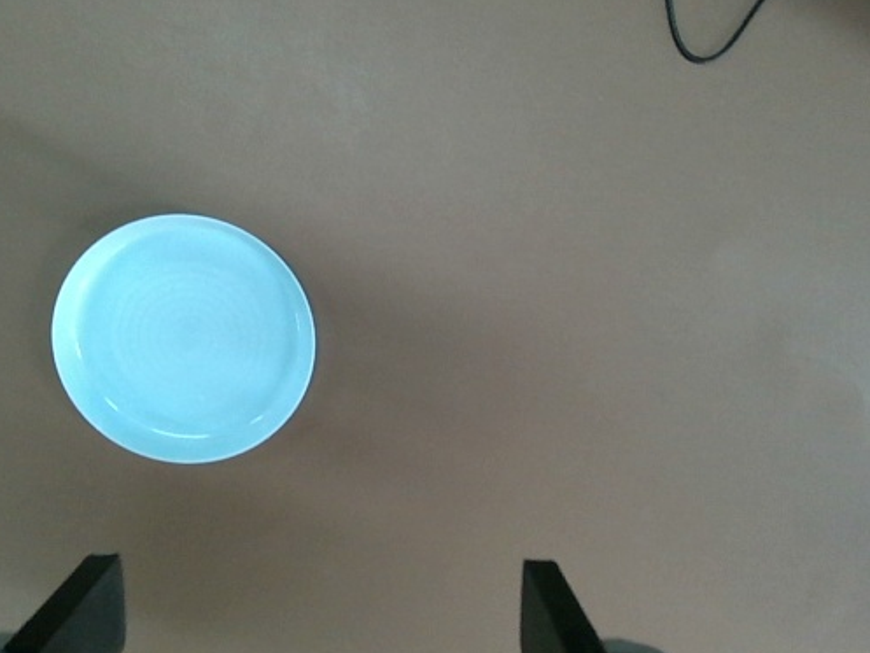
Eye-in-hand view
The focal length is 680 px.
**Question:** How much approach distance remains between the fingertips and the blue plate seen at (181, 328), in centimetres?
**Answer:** Ignoring sideways offset, the blue plate is ahead of the fingertips along the tool axis by 34.2 cm.

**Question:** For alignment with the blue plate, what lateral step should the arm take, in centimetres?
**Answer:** The sideways correction needed to align the end effector with the blue plate is 12.8 cm left.

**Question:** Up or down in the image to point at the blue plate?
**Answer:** As shown by the wrist cam, the gripper reaches the blue plate in aim by moving up.

